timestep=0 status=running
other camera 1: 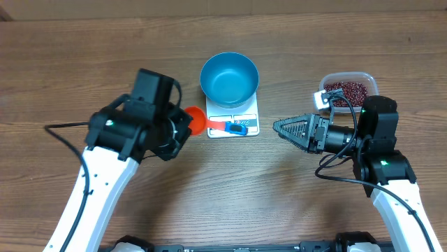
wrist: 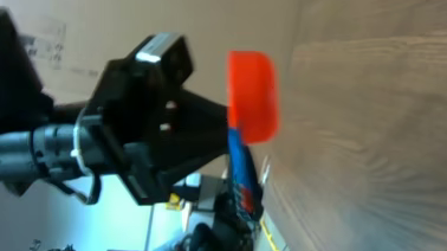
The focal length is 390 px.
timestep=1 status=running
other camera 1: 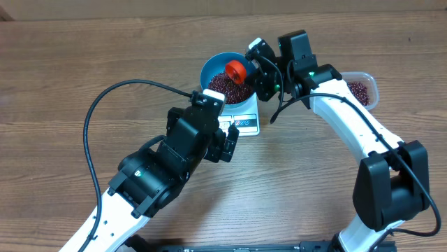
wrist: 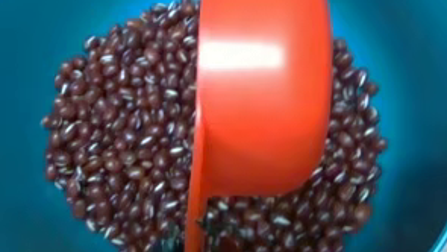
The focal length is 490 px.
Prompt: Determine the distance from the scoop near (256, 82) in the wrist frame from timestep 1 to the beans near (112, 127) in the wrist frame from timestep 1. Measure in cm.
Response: Around 11 cm.

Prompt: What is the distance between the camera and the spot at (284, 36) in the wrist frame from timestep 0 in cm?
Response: Around 97 cm.

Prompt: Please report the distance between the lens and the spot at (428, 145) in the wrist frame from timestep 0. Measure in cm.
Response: Around 40 cm.

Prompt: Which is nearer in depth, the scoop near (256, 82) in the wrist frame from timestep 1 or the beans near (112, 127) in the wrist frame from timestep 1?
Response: The scoop.

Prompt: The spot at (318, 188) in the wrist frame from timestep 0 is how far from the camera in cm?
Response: Around 67 cm.

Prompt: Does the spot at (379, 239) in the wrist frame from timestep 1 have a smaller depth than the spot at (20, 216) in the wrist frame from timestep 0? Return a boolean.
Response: True

